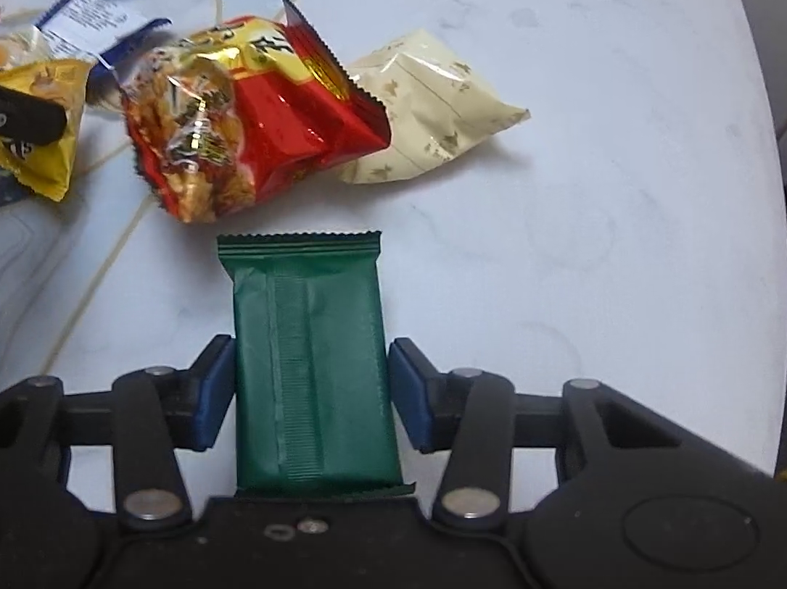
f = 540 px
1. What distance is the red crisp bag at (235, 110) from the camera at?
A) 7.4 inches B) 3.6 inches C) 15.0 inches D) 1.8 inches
A) 7.4 inches
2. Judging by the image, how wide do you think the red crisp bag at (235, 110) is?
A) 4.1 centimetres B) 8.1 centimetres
B) 8.1 centimetres
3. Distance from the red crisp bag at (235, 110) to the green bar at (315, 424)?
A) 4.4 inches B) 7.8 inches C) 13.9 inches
A) 4.4 inches
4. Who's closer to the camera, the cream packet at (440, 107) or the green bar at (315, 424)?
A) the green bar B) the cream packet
A) the green bar
